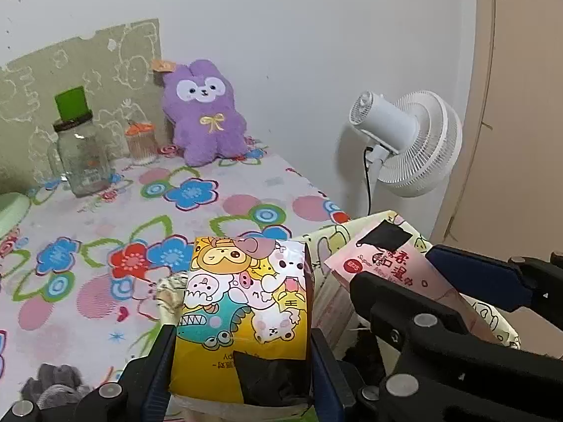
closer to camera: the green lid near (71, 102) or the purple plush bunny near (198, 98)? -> The green lid
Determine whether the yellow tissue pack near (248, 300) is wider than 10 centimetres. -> No
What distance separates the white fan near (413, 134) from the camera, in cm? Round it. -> 59 centimetres
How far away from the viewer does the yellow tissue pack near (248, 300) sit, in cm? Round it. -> 11 centimetres
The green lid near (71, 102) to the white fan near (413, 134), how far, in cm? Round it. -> 70 centimetres
